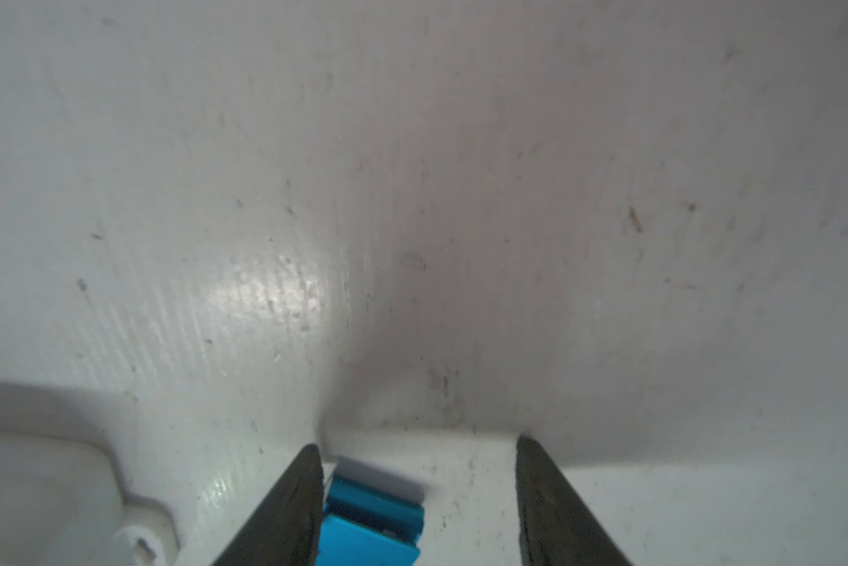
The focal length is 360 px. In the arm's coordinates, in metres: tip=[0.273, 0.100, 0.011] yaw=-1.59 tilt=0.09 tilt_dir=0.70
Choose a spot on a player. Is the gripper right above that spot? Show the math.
Player: pixel (366, 523)
Spot straight below the gripper: (391, 442)
Offset right in the image ≈ -0.007 m
Offset up in the image ≈ -0.016 m
Image right, in the arm's axes = (cos(yaw), sin(yaw)) = (cos(-1.59), sin(-1.59)) = (-0.019, -1.000)
Image up, in the arm's axes = (-sin(yaw), cos(yaw)) = (1.000, -0.019)
Move = offset right × image right + offset up × image up = -0.007 × (-0.019, -1.000) + (-0.016) × (1.000, -0.019) = (-0.016, 0.007) m
New position = tip + move = (0.273, 0.100) + (-0.016, 0.007) = (0.257, 0.107) m
Length of the move = √((-0.016)² + 0.007²) = 0.017 m
Lined up (within 0.02 m)? 0.017 < 0.02, so yes
